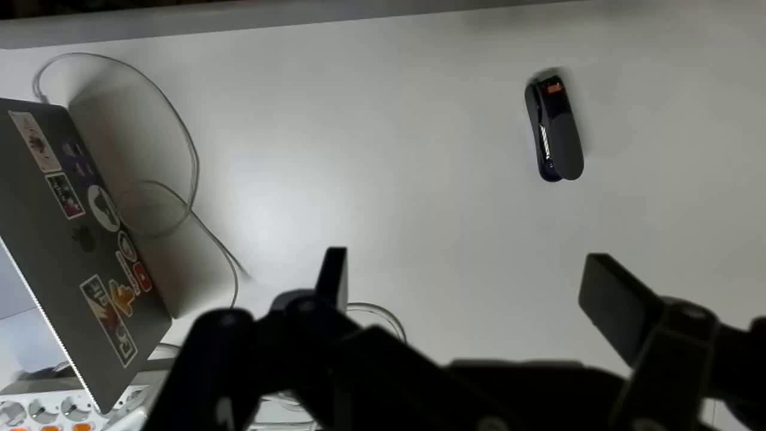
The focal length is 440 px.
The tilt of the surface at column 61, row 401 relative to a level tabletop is 1°.
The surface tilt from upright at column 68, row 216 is 8°.
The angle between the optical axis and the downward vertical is 14°.
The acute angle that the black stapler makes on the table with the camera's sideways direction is 73°.
